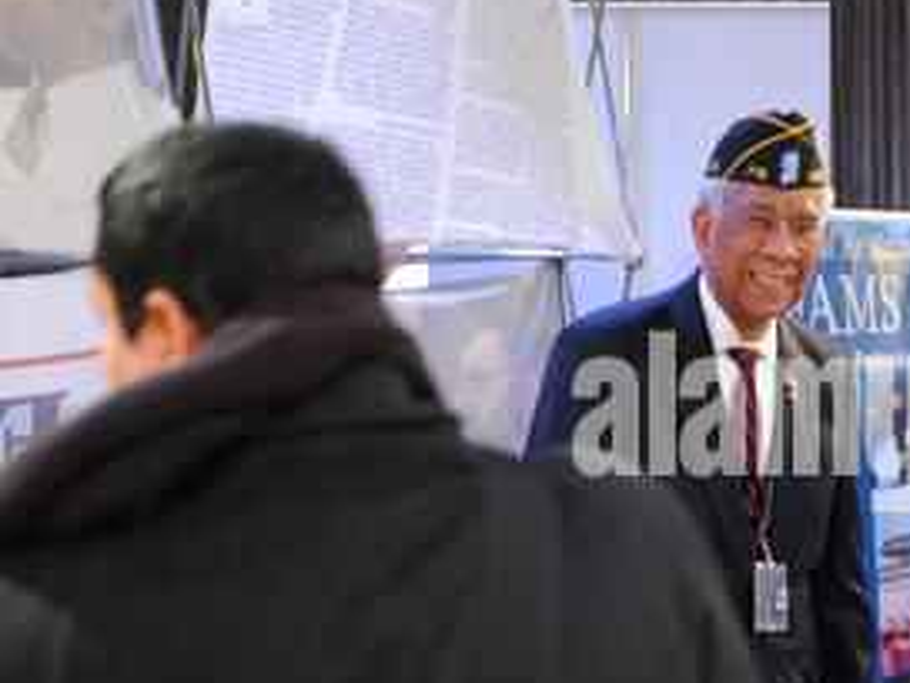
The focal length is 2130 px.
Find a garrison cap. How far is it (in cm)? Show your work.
Location: (771, 152)
Edges: (714, 152), (817, 152)
Size in pixels = 817 - 714 = 103 px
True size: about 14.1 cm
Distance = focal length * true size / size in pixels = 2130 * 14.1 / 103 = 291.6 cm
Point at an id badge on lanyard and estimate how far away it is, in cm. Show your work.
Location: (767, 584)
Edges: (771, 483), (771, 631)
Size in pixels = 631 - 483 = 148 px
True size: about 19.2 cm
Distance = focal length * true size / size in pixels = 2130 * 19.2 / 148 = 276.3 cm
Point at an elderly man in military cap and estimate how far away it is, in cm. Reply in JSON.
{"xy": [757, 406], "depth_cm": 287.9}
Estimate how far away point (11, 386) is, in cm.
242.5
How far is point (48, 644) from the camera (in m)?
1.539
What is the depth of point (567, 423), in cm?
274.5
